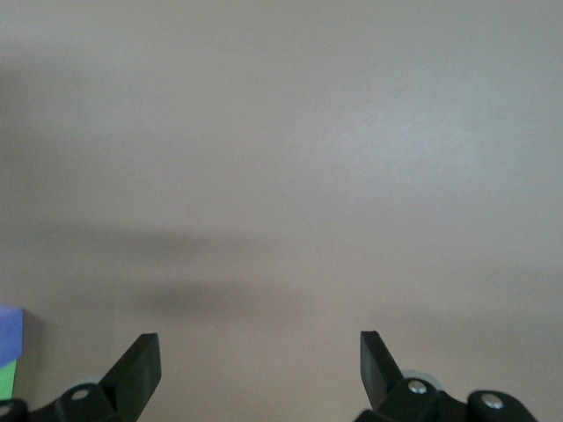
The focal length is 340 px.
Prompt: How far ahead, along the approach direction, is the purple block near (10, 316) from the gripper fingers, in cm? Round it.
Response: 21

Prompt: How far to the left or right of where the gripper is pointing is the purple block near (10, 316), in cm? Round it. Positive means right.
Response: -30

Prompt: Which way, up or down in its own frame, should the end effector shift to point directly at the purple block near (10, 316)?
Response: down

